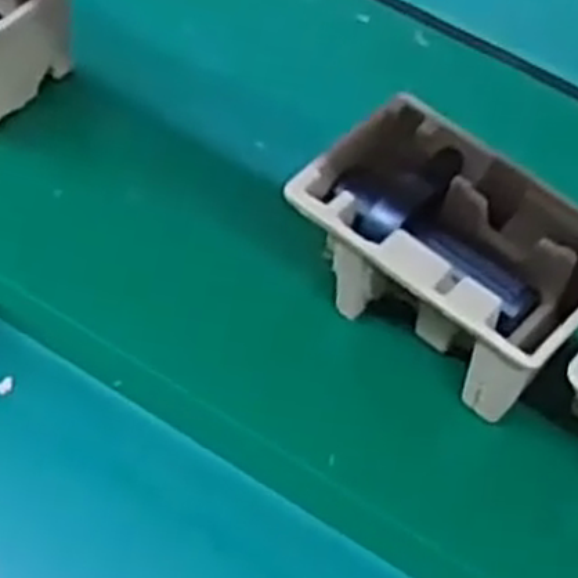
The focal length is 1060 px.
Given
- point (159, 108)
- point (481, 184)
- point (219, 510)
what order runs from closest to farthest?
point (219, 510)
point (481, 184)
point (159, 108)

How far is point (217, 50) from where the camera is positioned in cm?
101.6

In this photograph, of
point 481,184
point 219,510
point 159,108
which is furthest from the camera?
point 159,108

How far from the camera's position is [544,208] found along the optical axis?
0.81 metres

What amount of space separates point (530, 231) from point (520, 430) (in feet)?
0.50

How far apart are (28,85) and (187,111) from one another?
5.44 inches

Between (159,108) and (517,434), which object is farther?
(159,108)

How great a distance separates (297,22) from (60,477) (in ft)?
1.69

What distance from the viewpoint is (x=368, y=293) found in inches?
31.42

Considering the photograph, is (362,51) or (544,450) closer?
(544,450)

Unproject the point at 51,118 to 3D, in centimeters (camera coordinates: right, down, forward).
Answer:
(-20.9, -14.9, 95.5)

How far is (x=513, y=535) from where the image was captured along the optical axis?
2.497 feet

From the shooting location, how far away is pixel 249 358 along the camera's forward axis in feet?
2.84

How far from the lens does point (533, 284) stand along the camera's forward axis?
766 millimetres

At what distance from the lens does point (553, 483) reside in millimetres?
763

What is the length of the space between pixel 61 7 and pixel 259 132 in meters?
0.20

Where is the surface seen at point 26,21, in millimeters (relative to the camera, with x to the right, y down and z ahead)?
(-211, -214, 879)

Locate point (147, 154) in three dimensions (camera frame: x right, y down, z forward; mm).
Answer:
(-125, -118, 953)

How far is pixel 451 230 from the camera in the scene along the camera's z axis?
0.80 metres

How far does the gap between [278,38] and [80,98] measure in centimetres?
19.9

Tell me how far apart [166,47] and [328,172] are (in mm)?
295

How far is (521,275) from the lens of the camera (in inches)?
30.05
